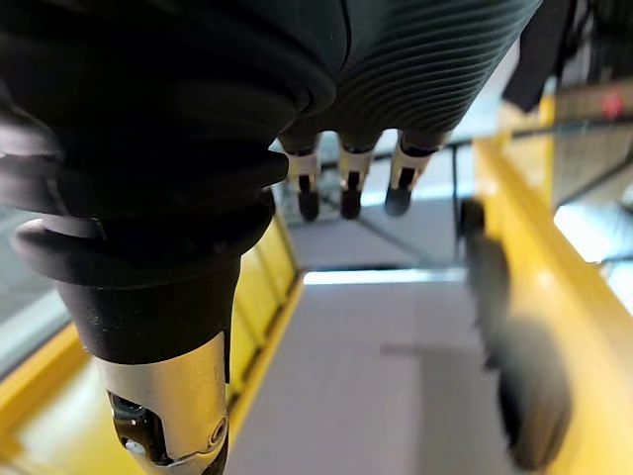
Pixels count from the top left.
Q1. At what distance from the camera does point (x=136, y=380) appear?
A1. 0.073 meters

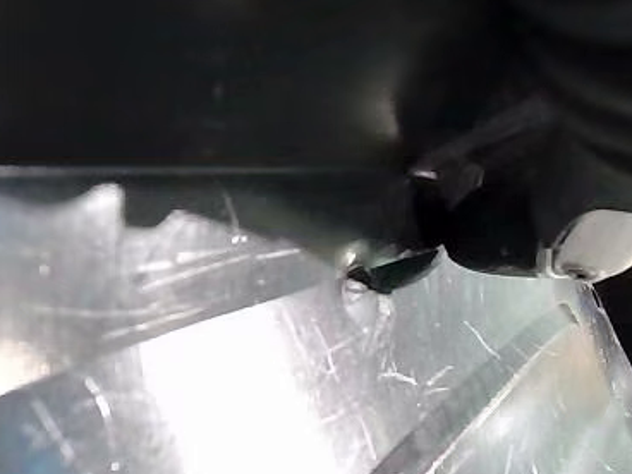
Q2. At what distance from the camera does point (x=160, y=431) appear?
A2. 0.078 meters

